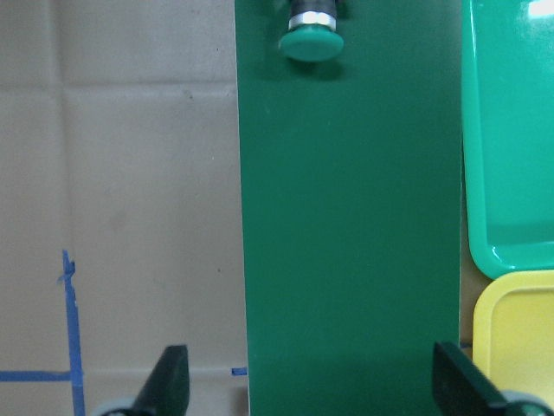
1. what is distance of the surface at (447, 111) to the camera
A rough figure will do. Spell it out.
Twenty-six centimetres
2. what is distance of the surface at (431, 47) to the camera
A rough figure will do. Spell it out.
Twenty-six centimetres
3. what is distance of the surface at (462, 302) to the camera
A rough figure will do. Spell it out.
Thirty-four centimetres
